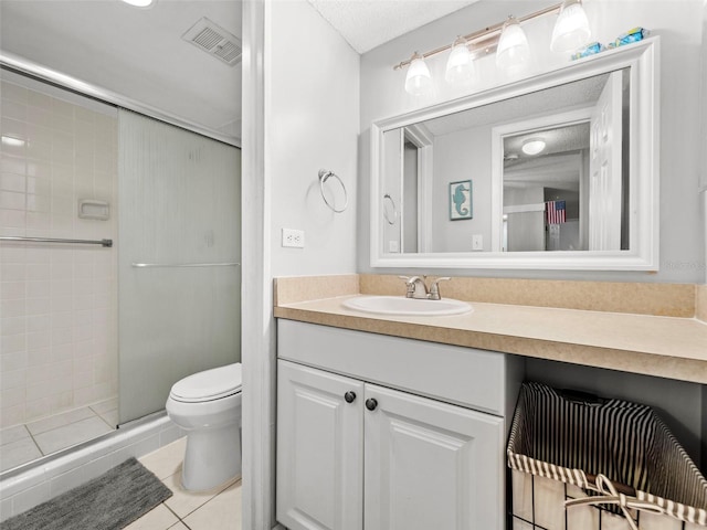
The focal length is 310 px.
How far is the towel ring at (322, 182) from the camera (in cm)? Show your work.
Opposite edges: (329, 170), (337, 213)
Actual span ≈ 21.1 cm
Span in pixels = sqrt((337 - 329)^2 + (213 - 170)^2) = 44 px
Distance = focal length * actual span / span in pixels = 310 * 21.1 / 44 = 148.7 cm
